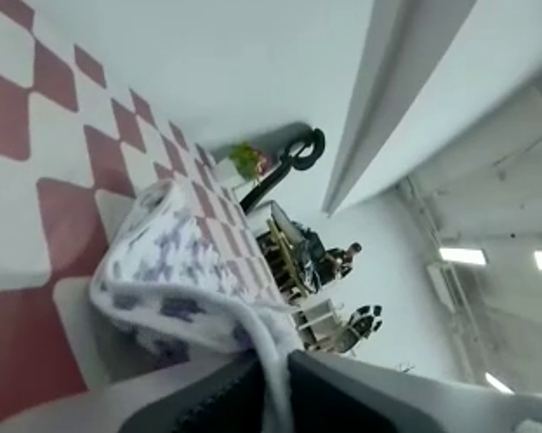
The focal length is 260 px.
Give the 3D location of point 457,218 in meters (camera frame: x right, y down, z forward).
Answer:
(3.086, 0.018, 3.792)

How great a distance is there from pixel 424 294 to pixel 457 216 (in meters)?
1.86

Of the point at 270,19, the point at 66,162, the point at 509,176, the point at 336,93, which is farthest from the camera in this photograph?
the point at 509,176

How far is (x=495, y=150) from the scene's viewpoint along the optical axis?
7.734 ft

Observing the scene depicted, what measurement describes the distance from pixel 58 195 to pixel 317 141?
963 millimetres

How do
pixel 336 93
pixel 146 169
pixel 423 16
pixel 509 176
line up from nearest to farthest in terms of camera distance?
pixel 146 169 < pixel 423 16 < pixel 336 93 < pixel 509 176

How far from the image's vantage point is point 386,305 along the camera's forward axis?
4.75 m

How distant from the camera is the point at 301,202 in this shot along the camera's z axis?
9.096 feet

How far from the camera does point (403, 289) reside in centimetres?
479.4

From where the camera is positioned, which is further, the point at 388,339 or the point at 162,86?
the point at 388,339

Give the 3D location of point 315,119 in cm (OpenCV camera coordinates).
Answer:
(18.3, -40.5, 104.3)

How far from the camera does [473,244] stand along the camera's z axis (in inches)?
142.59

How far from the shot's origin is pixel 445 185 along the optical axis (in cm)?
361.6

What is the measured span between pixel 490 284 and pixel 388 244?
2.03m

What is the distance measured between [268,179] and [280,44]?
0.46m

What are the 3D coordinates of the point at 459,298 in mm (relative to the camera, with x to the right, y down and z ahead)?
(3654, 1573, 4299)

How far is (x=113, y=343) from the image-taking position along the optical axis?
157mm

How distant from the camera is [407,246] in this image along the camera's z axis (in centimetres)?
492.0

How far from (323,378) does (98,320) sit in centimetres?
16.1

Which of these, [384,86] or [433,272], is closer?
[384,86]

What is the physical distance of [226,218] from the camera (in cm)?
63.9

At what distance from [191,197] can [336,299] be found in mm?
4870
